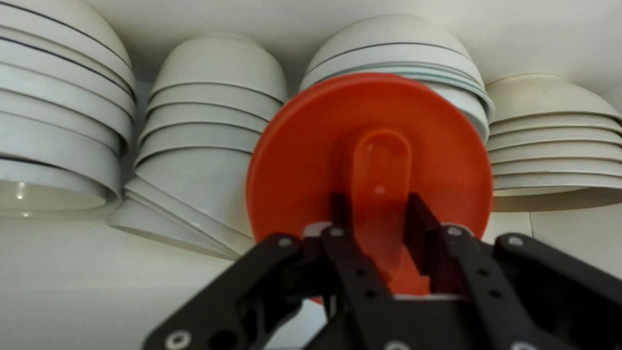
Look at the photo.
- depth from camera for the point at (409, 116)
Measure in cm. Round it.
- 16 centimetres
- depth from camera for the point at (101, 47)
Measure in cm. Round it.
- 29 centimetres
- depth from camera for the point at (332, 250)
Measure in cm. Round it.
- 12 centimetres
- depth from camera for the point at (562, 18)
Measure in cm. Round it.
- 32 centimetres
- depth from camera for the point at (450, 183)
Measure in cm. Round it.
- 17 centimetres
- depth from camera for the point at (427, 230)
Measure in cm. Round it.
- 13 centimetres
